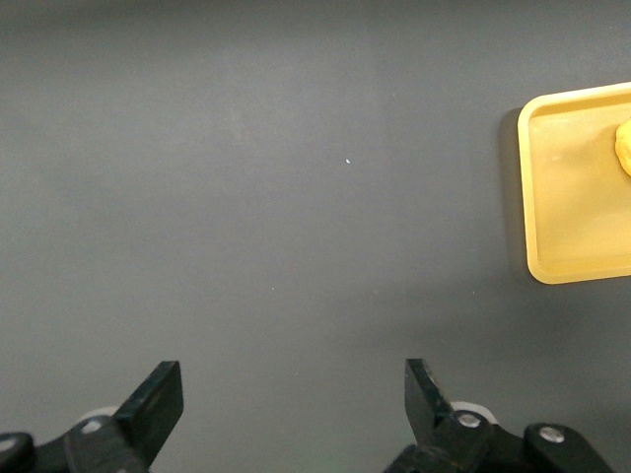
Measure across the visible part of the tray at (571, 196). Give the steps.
Real size ≈ 26.4 cm
Edges: (574, 91), (574, 280)
Size in pixels = 280 − 91 = 189 px
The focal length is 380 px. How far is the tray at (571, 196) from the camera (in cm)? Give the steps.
Distance from the camera = focal length × real size / size in pixels = 380 × 26.4 / 189 = 53.1 cm
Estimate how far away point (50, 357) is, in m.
0.652
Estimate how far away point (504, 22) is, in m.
0.520
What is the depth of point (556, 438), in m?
0.095
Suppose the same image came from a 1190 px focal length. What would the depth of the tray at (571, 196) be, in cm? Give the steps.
Distance from the camera = focal length × real size / size in pixels = 1190 × 26.4 / 189 = 166.2 cm
